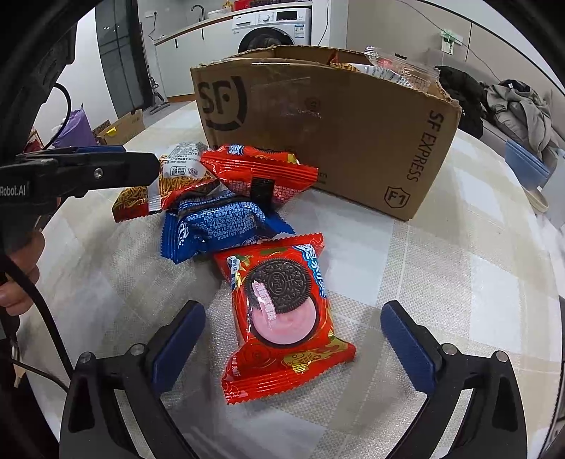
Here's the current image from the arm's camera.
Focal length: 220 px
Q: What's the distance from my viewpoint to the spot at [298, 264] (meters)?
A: 0.117 m
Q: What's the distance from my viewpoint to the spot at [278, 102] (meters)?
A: 0.135 m
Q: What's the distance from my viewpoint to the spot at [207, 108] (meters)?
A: 0.162 m
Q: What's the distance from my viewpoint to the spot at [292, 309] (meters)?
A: 0.102 m
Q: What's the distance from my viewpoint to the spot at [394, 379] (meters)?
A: 0.101 m
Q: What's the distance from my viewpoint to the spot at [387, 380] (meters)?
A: 0.102 m
